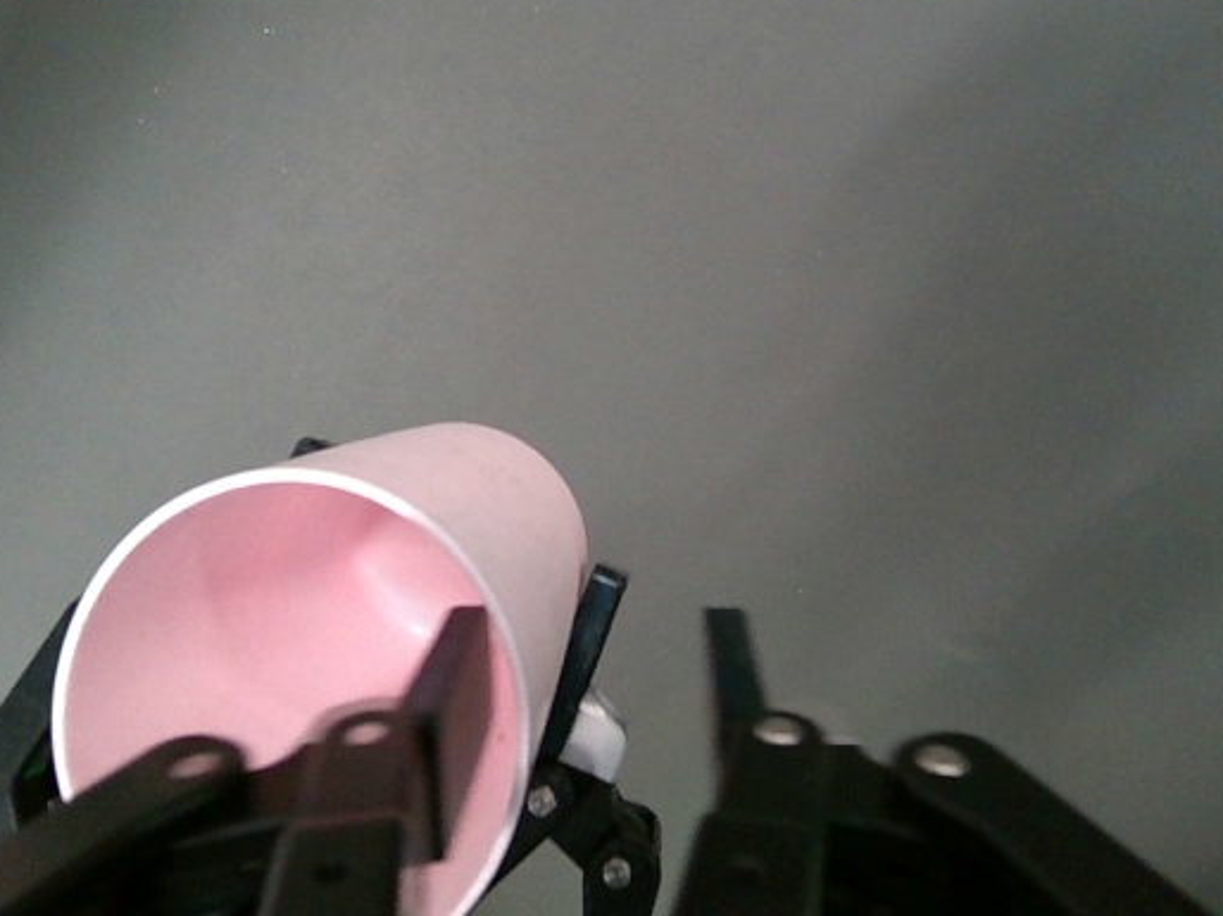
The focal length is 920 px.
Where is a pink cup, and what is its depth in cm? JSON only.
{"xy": [284, 593], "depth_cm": 21.1}
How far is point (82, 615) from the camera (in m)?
0.158
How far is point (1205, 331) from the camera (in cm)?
55.2
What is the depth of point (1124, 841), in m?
0.678
